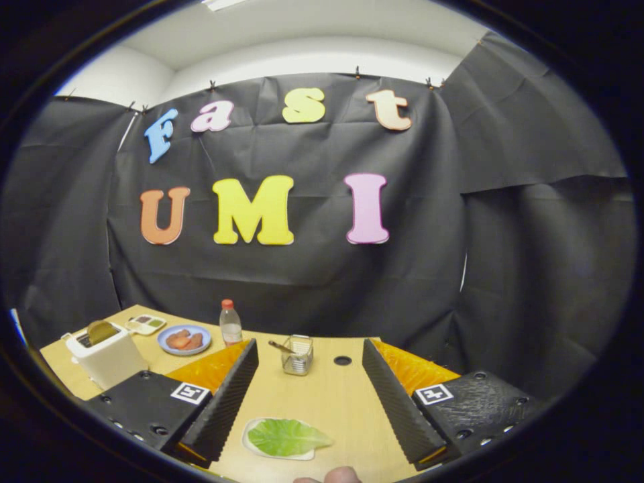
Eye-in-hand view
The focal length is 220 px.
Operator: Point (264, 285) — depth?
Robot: 859 mm.
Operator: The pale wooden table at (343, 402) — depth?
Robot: 376 mm.
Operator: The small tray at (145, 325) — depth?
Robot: 590 mm.
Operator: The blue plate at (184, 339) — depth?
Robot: 562 mm.
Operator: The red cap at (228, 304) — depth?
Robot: 534 mm.
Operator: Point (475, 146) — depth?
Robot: 597 mm.
